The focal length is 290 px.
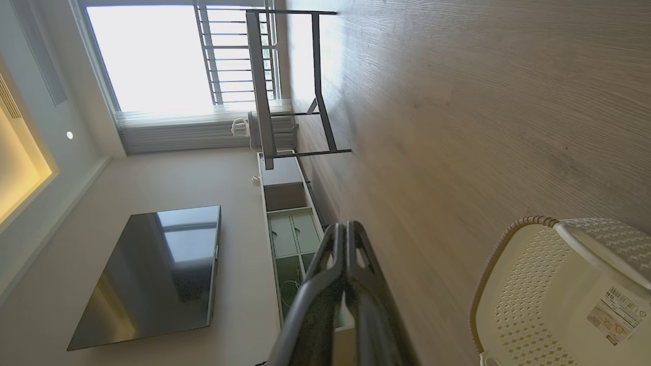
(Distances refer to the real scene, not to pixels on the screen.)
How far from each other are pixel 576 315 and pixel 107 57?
4037 millimetres

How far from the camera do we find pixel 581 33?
0.383 metres

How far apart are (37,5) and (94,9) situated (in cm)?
48.3

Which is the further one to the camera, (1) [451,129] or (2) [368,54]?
(2) [368,54]

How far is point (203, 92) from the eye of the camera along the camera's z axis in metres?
3.447

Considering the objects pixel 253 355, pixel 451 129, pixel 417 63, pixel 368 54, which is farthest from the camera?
pixel 253 355

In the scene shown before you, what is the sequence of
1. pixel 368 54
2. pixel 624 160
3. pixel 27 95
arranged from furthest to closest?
pixel 27 95, pixel 368 54, pixel 624 160

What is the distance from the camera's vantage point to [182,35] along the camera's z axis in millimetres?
3140

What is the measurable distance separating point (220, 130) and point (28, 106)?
1581 millimetres

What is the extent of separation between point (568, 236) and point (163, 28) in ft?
12.341

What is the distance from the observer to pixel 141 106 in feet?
11.094

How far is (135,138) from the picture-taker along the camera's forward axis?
3290mm

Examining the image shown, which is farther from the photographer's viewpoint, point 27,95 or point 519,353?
point 27,95

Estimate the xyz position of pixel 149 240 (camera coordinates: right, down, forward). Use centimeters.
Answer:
(-120.6, 40.0, 207.5)

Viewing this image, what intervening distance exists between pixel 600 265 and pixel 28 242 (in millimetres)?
3013

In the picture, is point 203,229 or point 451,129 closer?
point 451,129

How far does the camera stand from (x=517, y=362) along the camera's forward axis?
17.45 inches

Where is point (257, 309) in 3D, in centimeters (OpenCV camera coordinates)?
(-40.4, 75.8, 177.3)

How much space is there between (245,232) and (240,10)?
2374mm

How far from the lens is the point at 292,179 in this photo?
2313 mm

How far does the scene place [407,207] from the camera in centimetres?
100.0

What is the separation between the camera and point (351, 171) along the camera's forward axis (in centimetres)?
158.8

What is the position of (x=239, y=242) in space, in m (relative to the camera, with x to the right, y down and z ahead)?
(-0.636, 0.449, 2.237)
